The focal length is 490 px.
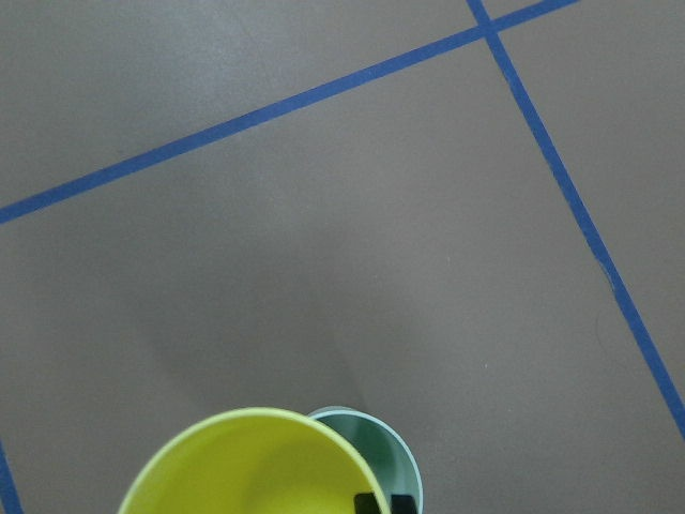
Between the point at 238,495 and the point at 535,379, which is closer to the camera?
the point at 238,495

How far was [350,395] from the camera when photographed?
0.312 meters

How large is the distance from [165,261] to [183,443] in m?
0.166

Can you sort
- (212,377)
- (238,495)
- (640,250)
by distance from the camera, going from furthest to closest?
(640,250) > (212,377) > (238,495)

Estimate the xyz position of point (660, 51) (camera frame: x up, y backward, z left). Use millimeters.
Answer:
(145, -351, -227)

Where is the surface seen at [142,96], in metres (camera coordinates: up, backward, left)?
(0.106, -0.331, 0.134)

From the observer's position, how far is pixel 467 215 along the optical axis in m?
0.330

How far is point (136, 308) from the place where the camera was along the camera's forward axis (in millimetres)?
313

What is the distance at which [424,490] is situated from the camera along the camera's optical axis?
0.307 metres

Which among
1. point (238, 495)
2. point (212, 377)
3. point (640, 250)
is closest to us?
point (238, 495)

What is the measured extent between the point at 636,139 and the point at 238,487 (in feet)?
1.094

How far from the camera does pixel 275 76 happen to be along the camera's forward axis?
0.337 meters

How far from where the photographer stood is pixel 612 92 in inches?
13.60

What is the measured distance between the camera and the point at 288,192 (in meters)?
0.327

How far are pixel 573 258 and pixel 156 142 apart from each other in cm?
28.7

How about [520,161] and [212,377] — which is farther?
[520,161]

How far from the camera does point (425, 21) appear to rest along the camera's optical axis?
1.136 ft

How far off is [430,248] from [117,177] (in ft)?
0.693

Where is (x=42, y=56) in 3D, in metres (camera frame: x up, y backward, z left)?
(0.134, -0.332, 0.203)

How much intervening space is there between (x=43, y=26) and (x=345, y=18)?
206 mm

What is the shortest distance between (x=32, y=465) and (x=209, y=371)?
0.390 feet

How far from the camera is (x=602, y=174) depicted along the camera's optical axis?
1.108 feet

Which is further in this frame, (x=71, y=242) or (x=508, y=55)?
(x=508, y=55)
